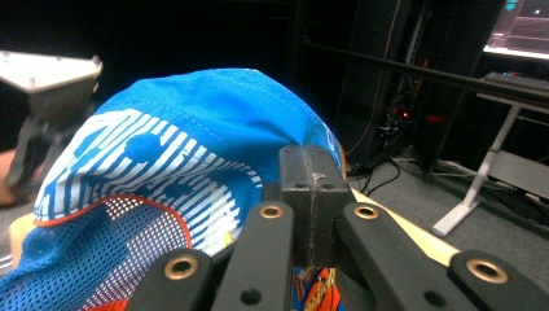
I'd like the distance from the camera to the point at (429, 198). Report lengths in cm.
167.6 centimeters
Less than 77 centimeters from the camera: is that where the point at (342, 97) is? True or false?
false
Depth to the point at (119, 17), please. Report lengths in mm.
1007 millimeters
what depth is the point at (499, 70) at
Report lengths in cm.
131.5 centimeters
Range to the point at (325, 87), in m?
1.724 meters
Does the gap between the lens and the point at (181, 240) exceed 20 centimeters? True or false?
false
